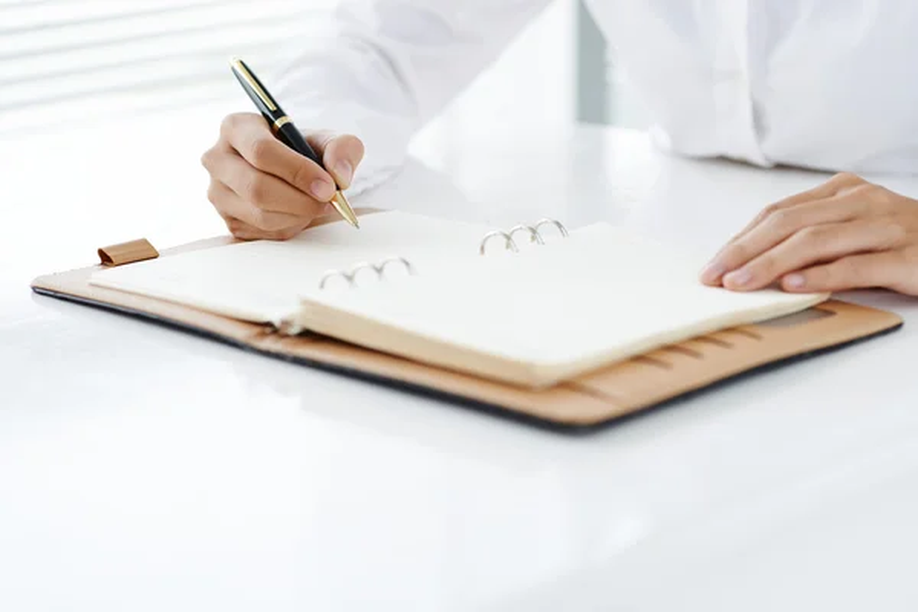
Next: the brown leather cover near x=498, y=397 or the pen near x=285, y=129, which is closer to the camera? the brown leather cover
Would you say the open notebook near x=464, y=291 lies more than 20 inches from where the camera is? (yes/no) yes
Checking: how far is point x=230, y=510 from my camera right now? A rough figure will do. 28 inches
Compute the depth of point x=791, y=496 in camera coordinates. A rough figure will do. 29 inches
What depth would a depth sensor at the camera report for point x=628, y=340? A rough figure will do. 31 inches
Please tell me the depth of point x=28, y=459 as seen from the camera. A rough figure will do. 31 inches
